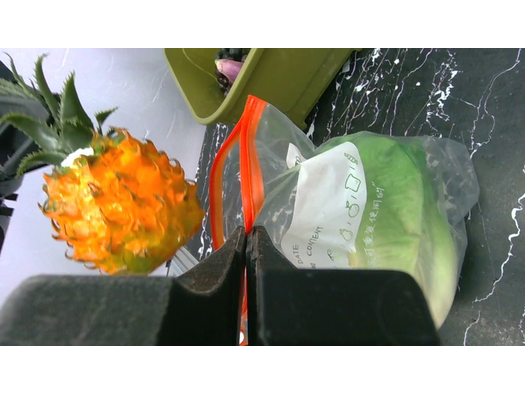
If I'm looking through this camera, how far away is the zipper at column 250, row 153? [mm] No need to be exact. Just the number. 155
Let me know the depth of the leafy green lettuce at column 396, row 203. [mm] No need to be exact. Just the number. 204
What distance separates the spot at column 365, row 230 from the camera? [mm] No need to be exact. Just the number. 190
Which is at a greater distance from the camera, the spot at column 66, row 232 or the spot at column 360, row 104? spot at column 360, row 104
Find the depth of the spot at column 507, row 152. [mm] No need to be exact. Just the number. 257
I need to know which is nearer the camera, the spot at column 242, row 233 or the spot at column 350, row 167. spot at column 242, row 233
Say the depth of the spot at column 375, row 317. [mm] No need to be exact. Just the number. 31
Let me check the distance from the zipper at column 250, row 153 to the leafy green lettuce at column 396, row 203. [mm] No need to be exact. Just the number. 123
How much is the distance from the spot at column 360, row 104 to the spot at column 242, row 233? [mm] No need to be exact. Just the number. 331
